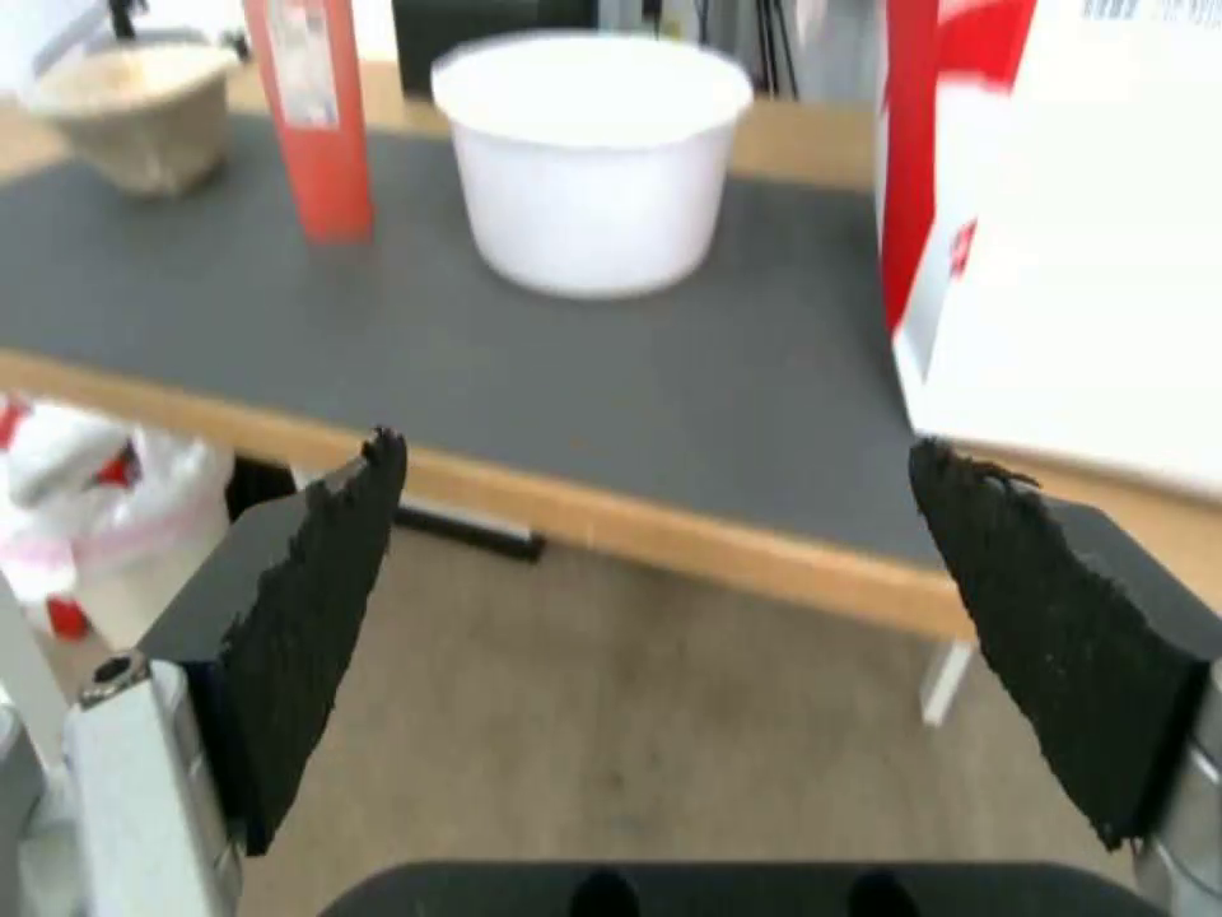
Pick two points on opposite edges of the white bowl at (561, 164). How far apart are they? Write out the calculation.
Actual size ≈ 18.7 cm
Edges: (457, 164), (728, 164)
Size in pixels = 728 − 457 = 271 px
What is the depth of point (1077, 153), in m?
0.267
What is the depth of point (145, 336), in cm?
40.9
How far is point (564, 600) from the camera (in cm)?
129.4
